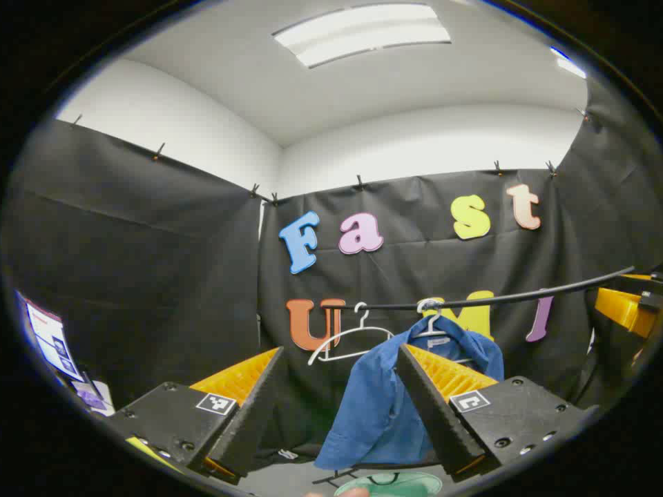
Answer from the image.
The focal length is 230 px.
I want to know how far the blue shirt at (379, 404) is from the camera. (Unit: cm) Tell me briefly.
About 37.0 centimetres.

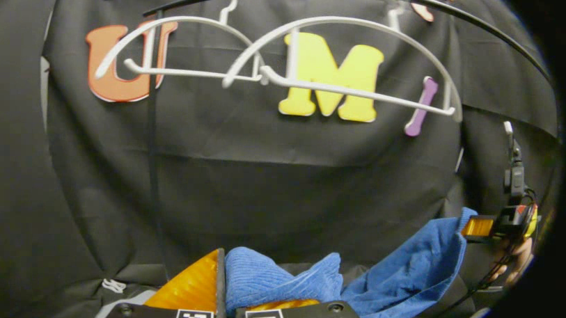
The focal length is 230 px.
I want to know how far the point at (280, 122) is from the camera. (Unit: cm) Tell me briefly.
About 63.5 centimetres.

